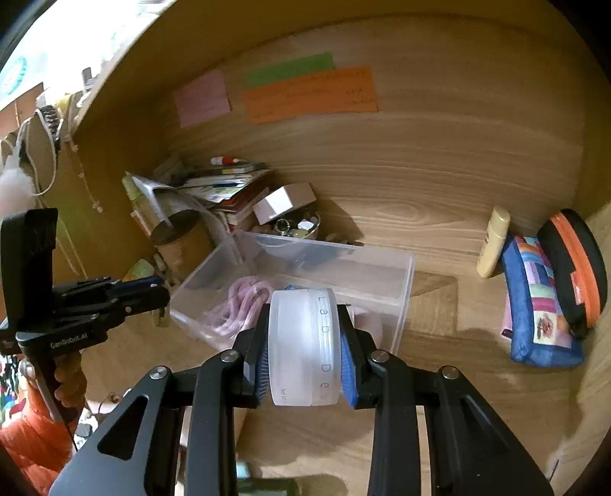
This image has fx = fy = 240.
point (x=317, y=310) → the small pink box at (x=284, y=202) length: 248 mm
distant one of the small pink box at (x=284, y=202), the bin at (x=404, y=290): the small pink box
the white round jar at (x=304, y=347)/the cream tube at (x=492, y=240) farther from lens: the cream tube
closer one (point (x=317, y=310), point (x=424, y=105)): point (x=317, y=310)
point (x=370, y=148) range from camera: 290 mm
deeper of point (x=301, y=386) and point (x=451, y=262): point (x=451, y=262)
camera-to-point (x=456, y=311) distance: 245 mm
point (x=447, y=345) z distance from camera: 215 mm
